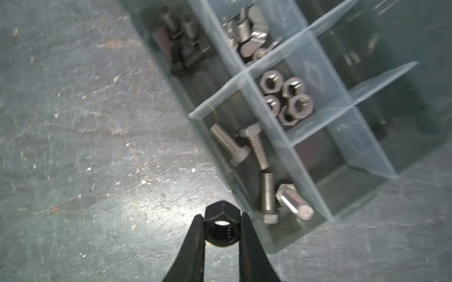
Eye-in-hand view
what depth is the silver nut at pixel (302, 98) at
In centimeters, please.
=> ~17.0 cm
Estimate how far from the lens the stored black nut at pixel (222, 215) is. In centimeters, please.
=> ~8.8 cm
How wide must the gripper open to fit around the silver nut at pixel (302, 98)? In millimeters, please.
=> ~27 mm
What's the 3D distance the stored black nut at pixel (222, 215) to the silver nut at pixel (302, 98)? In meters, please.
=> ~0.143 m
